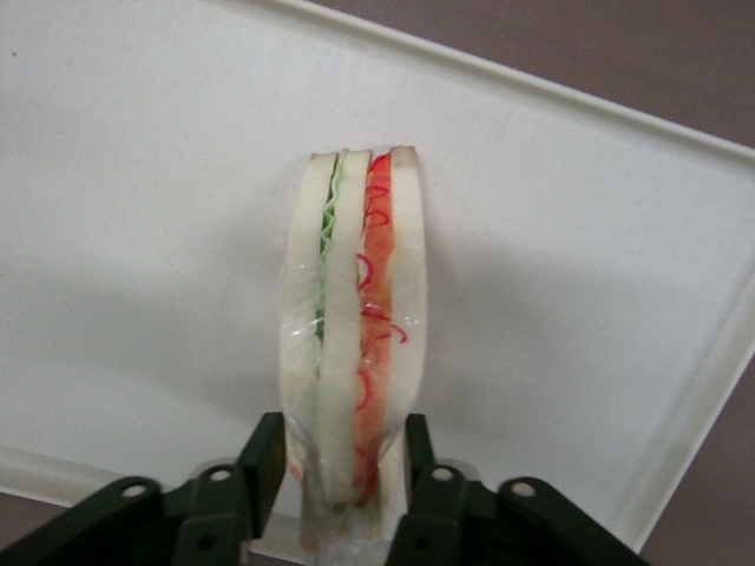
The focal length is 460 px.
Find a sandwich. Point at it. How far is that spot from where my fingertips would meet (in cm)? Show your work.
Where the fingertips would meet: pixel (346, 435), depth ≈ 16.3 cm
Sandwich: pixel (354, 320), depth ≈ 15.1 cm
Ahead = object depth - fingertip depth = 15.1 - 16.3 = -1.2 cm
Right of the fingertips ≈ 0.3 cm
Down from the fingertips ≈ -4.2 cm
Total distance = sqrt(ahead^2 + right^2 + down^2) = sqrt((-1.2)^2 + 0.3^2 + (-4.2)^2) = 4.4 cm
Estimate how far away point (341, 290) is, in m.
0.156
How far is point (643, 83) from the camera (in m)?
0.192
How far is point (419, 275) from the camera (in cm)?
16.3
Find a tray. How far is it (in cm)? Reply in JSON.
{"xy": [142, 236], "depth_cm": 21.2}
